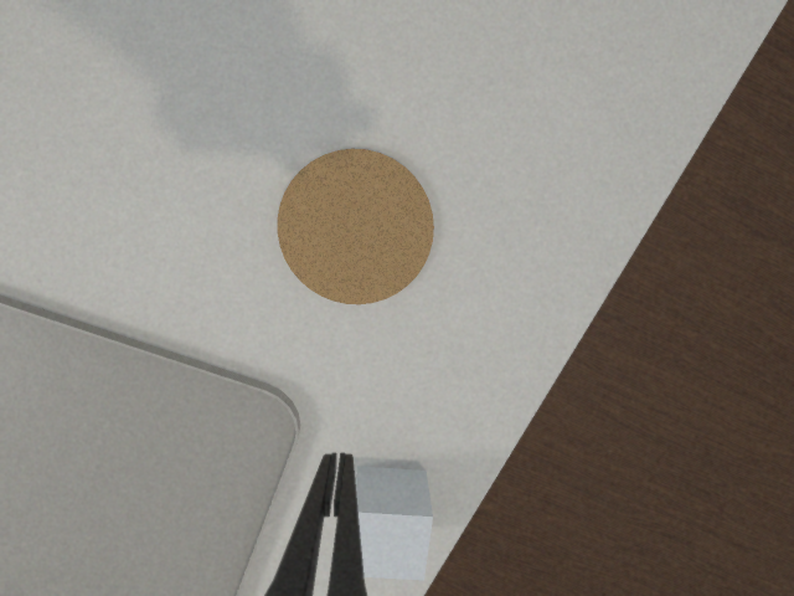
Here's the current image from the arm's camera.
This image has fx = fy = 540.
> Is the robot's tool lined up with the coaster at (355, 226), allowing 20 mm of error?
Nope.
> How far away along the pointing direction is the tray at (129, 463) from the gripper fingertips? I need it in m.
0.239 m ahead.
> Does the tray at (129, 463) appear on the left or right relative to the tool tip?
Left for the tray at (129, 463).
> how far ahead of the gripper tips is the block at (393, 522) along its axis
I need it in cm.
About 19.0 cm, forward only.
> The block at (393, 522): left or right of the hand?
Right, as far as I can tell.
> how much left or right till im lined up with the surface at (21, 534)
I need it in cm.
26.9 cm left to line up with the surface at (21, 534).
